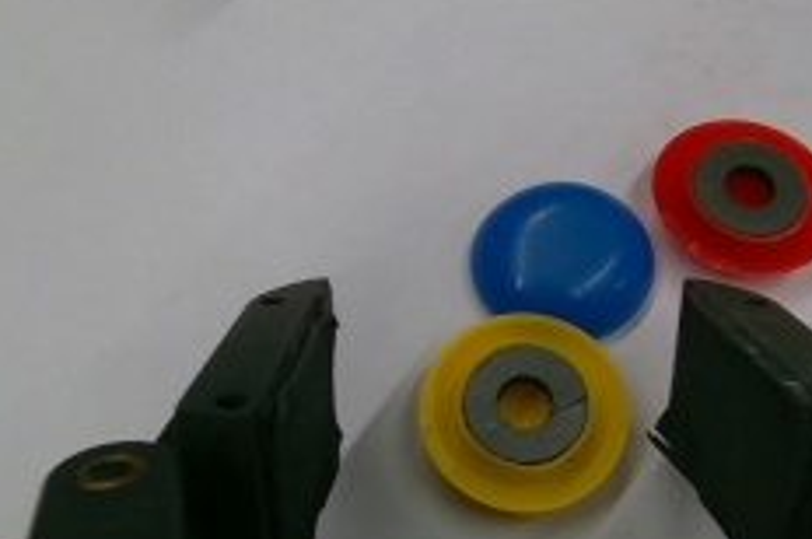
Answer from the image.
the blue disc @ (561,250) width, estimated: 28 mm
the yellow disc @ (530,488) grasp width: 29 mm
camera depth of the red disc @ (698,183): 118 mm
